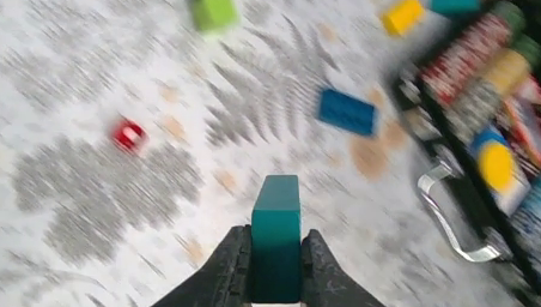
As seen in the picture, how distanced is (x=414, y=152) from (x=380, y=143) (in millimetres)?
47

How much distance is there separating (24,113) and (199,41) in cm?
14.6

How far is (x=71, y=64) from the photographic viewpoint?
1.221 feet

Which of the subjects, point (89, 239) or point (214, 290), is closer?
point (214, 290)

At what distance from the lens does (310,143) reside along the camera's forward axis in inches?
18.24

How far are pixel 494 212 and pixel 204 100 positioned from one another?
0.312m

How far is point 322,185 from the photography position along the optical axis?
1.515 feet

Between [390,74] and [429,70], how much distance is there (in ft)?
0.133

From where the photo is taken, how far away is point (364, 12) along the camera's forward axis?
1.710ft

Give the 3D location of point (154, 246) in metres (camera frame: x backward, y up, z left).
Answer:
(-0.379, -0.069, 0.085)

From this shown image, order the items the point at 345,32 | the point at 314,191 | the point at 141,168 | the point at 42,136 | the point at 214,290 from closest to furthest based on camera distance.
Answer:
the point at 214,290
the point at 42,136
the point at 141,168
the point at 314,191
the point at 345,32

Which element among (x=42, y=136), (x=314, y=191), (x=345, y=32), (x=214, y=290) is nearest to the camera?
(x=214, y=290)

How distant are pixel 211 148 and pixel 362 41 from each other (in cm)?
20.1

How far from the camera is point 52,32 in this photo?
36.9cm

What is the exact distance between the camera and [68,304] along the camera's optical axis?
1.130 feet

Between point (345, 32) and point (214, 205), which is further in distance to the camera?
point (345, 32)

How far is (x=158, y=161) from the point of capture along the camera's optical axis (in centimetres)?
39.2

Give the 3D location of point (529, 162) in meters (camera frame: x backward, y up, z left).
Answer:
(-0.569, -0.010, -0.291)

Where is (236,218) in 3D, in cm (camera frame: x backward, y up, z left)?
(-41.5, -5.3, 2.7)

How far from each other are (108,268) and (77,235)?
31 millimetres

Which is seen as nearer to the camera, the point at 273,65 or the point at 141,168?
the point at 141,168

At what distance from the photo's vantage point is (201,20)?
419 mm

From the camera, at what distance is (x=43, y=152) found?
1.158 ft
